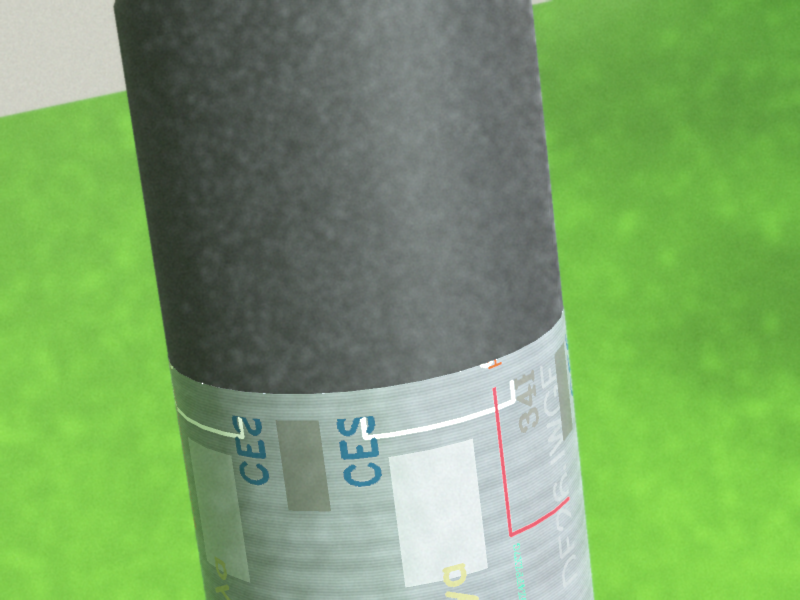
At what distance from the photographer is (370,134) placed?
17.31 inches

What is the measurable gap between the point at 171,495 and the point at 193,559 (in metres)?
0.200

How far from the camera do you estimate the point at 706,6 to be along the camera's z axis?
5.165 metres

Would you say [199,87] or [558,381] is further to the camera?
[558,381]

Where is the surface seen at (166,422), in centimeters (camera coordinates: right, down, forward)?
(-29.3, 15.4, 280.6)

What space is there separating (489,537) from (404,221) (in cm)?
7.2

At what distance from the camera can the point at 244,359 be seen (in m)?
0.459

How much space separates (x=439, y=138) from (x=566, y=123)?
3745mm

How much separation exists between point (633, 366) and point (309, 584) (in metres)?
2.349

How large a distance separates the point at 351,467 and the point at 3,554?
6.721 feet

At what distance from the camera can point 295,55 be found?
43.5 cm

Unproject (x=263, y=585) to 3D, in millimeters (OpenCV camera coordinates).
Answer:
(-29, 61, 476)

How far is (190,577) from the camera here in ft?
7.629

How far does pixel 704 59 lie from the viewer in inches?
180.41

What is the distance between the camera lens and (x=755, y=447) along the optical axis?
2486mm

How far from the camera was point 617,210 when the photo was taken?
138.80 inches

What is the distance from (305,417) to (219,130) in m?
0.061

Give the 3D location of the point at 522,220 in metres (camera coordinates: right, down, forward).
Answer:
(0.025, -0.016, 0.464)

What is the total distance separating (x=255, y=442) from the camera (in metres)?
0.465
